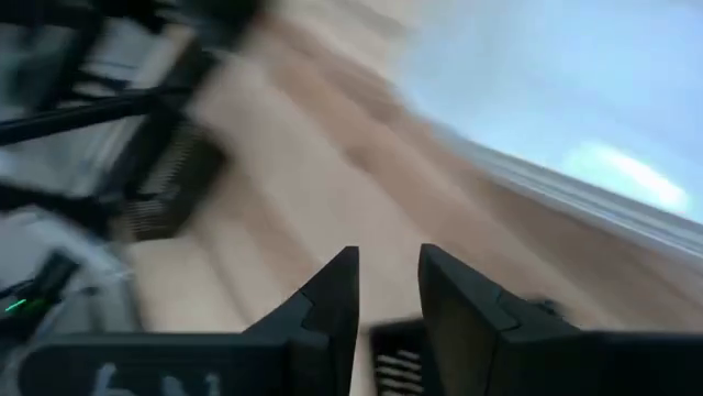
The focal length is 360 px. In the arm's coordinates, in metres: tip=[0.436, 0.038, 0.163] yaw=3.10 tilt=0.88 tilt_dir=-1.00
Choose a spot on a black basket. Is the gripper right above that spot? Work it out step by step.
Black basket: pixel (406, 374)
Going straight down, the gripper lands at: (507, 292)
Gap right in the image ≈ -0.058 m
Gap up in the image ≈ -0.050 m
Image right, in the arm's axes = (cos(yaw), sin(yaw)) = (cos(3.10), sin(3.10)) = (-0.999, 0.042)
Image up, in the arm's axes = (-sin(yaw), cos(yaw)) = (-0.042, -0.999)
Move = gap right × image right + gap up × image up = -0.058 × (-0.999, 0.042) + (-0.050) × (-0.042, -0.999) = (0.060, 0.048) m
New position = tip + move = (0.436, 0.038) + (0.060, 0.048) = (0.496, 0.086) m
Length of the move = √(0.060² + 0.048²) = 0.077 m
Lined up (within 0.02 m)? 0.077 ≥ 0.02, so no
